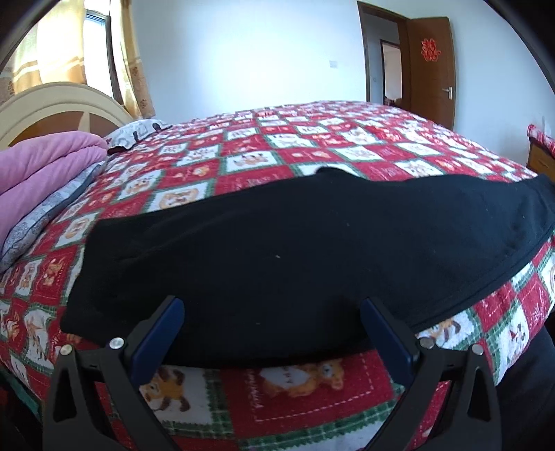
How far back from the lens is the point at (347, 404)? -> ~8.9 centimeters
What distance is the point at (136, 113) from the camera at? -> ~126.2 centimeters
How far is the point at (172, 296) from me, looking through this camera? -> ~10.2 centimeters
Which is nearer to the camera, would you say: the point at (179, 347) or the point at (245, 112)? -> the point at (179, 347)
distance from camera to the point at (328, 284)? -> ~13.2 centimeters
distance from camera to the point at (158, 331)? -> ~7.9 centimeters
